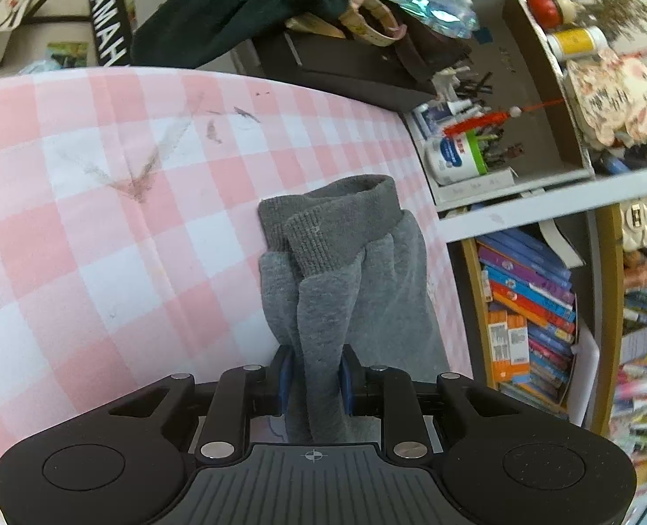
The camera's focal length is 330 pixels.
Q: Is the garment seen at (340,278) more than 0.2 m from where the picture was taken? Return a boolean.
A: false
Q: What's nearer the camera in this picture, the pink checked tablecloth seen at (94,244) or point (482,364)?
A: pink checked tablecloth seen at (94,244)
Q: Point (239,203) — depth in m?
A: 0.159
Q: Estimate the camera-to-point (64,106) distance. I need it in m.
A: 0.085
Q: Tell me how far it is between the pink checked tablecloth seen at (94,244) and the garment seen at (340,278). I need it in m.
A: 0.101
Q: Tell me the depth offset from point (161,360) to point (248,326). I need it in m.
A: 0.040
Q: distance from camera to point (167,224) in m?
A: 0.122
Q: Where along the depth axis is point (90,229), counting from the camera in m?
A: 0.094
